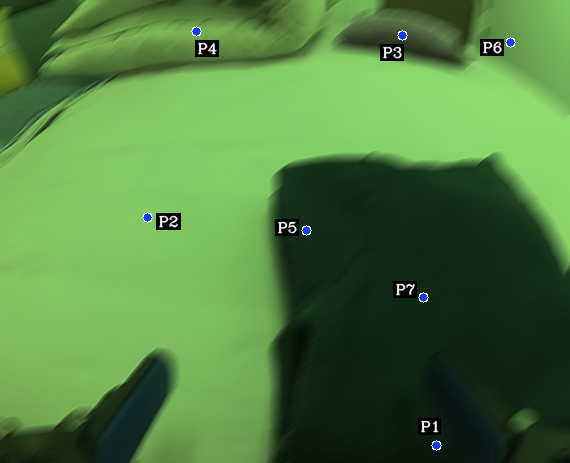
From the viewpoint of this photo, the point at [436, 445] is 5 inches away.
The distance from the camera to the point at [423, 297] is 7 inches.
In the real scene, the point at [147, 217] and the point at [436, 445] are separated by 12 inches, point to point.
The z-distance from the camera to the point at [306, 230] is 8 inches.
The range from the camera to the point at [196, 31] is 25 inches.
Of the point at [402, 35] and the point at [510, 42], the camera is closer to the point at [402, 35].
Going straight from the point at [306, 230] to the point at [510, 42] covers 107 inches.
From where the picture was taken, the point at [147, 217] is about 11 inches away.
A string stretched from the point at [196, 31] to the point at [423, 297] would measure 31 inches.
